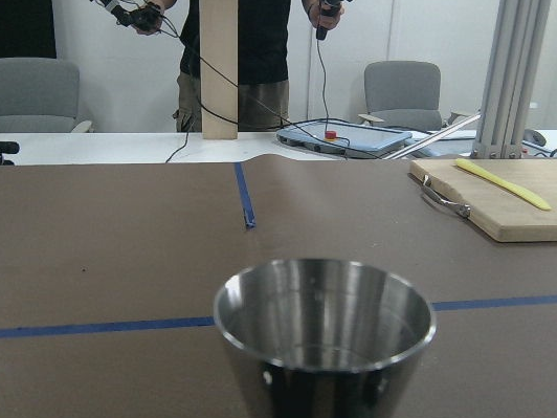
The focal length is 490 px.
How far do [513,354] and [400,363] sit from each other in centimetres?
16.9

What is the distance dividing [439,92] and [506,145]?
1981 mm

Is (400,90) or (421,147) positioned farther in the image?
(400,90)

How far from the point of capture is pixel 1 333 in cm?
31.7

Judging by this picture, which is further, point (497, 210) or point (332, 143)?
point (332, 143)

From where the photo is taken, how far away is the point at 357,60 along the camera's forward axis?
101.97 inches

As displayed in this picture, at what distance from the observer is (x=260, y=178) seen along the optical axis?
639 mm

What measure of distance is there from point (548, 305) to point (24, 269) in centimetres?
41.0

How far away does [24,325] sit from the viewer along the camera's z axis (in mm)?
326

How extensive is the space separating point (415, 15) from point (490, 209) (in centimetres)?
234.6

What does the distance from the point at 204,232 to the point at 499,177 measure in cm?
37.9

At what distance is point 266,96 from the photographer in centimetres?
165.2

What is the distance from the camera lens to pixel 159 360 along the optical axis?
0.970 ft

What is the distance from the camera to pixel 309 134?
1.219 metres

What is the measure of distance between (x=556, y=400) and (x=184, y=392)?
0.206 m

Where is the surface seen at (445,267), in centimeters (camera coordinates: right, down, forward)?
(14.3, 5.0, 41.8)

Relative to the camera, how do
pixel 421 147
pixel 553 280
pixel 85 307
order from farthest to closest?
pixel 421 147 → pixel 553 280 → pixel 85 307

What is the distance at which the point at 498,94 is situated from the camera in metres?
0.701

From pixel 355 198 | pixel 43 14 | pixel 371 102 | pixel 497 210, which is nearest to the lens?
pixel 497 210

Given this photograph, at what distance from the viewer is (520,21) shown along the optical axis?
2.181 feet

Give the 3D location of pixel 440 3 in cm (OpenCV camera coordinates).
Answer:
(85.2, -108.2, 255.3)

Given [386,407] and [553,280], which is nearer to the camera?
[386,407]

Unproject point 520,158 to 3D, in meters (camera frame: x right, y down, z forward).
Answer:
(0.367, -0.076, 0.739)
